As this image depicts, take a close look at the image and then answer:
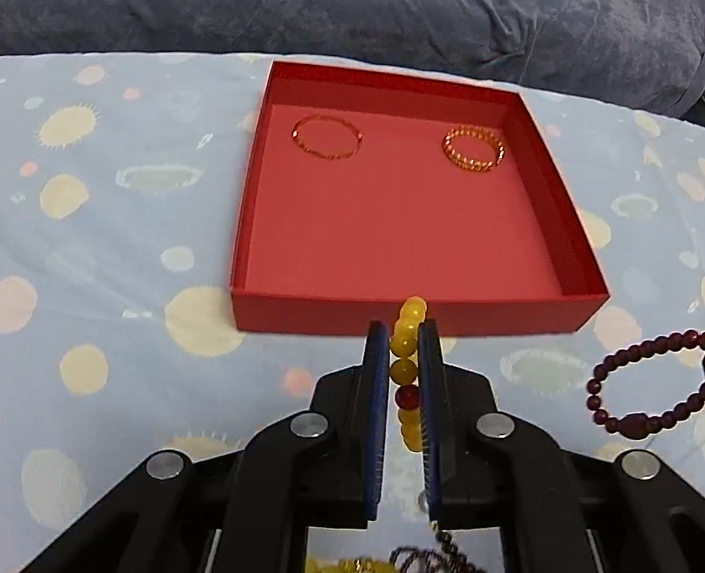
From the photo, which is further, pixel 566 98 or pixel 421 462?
pixel 566 98

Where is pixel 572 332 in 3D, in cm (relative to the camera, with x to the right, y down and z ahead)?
(16.1, 3.8, 32.1)

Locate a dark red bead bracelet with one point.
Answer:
(647,382)

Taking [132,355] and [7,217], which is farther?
[7,217]

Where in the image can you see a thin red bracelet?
(328, 138)

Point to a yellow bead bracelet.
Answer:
(408, 327)

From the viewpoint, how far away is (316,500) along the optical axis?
0.239ft

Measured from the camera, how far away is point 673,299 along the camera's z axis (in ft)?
1.148

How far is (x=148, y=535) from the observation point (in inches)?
2.30

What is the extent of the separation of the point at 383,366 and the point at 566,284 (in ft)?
0.899

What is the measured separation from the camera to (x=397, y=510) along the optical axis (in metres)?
0.244

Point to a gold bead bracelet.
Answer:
(474, 148)

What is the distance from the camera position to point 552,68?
88.3 cm

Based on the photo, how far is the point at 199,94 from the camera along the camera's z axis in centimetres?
41.3

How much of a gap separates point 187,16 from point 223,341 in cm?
72.8

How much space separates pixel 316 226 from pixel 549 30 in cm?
81.5

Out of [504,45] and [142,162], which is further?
[504,45]

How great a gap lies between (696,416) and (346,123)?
0.394 metres

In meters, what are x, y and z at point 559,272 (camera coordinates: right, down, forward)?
(0.160, -0.007, 0.342)

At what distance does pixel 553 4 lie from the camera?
2.706 ft

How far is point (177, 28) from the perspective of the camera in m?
0.747
